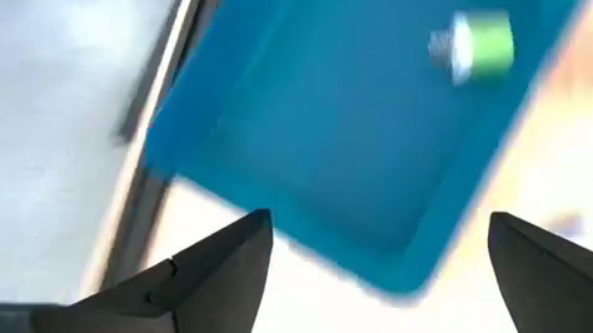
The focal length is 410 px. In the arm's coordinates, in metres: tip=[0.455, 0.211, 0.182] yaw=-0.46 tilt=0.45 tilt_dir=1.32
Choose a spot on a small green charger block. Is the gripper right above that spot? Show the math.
Small green charger block: at (472, 46)
Where the gripper would land: (381, 206)
Error right in the picture ≈ 0.063 m
Error up in the picture ≈ 0.109 m
Picture right, in the arm's axes = (cos(yaw), sin(yaw)) = (cos(-0.46), sin(-0.46)) = (0.896, -0.444)
Picture up, in the arm's axes = (-sin(yaw), cos(yaw)) = (0.444, 0.896)
Move = error right × picture right + error up × picture up = 0.063 × (0.896, -0.444) + 0.109 × (0.444, 0.896) = (0.105, 0.070) m
Goal = tip + move = (0.455, 0.211) + (0.105, 0.070) = (0.560, 0.281) m
Length of the move = √(0.105² + 0.070²) = 0.126 m
Lined up (within 0.02 m)? 0.126 ≥ 0.02, so no
